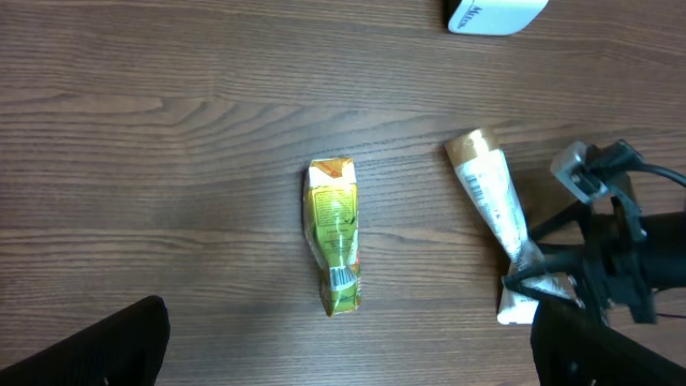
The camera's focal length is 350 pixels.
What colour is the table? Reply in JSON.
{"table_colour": "brown"}
I want to know how far the tube seen at (491, 190) is from the camera.
32.5 cm
Find the depth of point (203, 312).
32.1 cm
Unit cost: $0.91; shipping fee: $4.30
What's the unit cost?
$0.91 per unit
Estimate depth: point (233, 50).
33.8 cm
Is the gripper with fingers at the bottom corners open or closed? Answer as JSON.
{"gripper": "open"}
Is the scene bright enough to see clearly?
Yes, the lighting is adequate and the tabletop items are easy to see.
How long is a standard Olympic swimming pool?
A standard Olympic swimming pool is 50 metres long.
